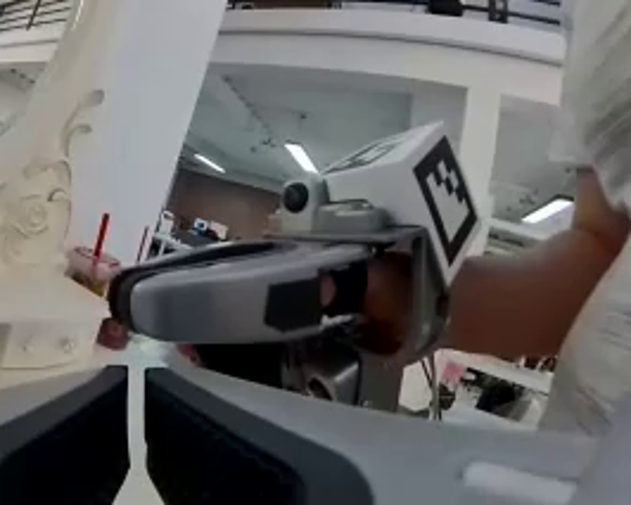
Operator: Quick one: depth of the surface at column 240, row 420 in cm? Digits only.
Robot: 7.8
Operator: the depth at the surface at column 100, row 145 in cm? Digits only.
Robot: 50.7
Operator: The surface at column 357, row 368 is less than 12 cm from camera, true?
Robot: No
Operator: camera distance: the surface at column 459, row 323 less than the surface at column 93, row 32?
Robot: Yes
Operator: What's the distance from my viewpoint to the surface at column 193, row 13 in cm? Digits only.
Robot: 66.3
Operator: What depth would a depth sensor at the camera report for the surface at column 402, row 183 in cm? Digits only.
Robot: 17.6
